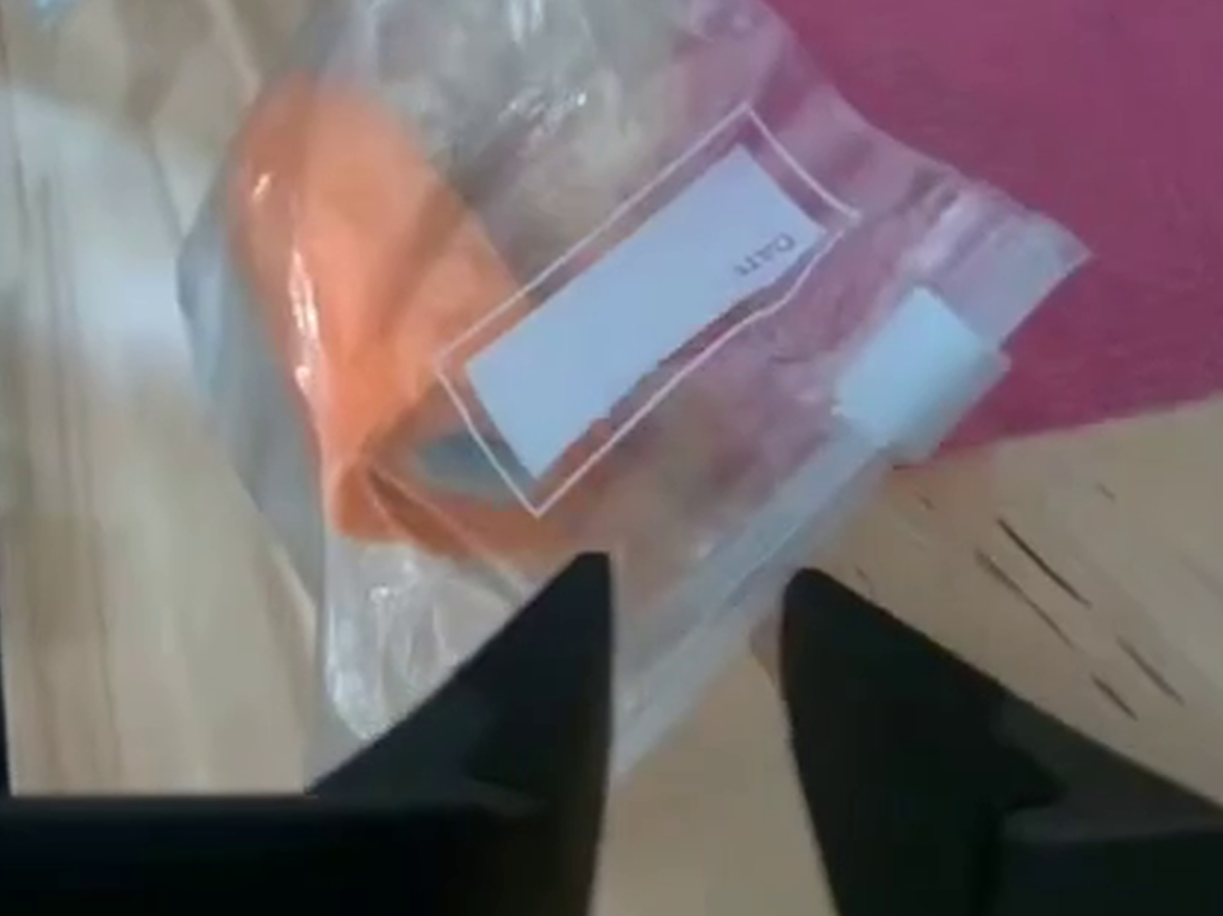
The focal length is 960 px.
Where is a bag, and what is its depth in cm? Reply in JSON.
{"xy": [599, 301], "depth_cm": 13.4}
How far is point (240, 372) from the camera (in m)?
0.251
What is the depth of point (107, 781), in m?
0.246
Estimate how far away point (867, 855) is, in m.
0.080
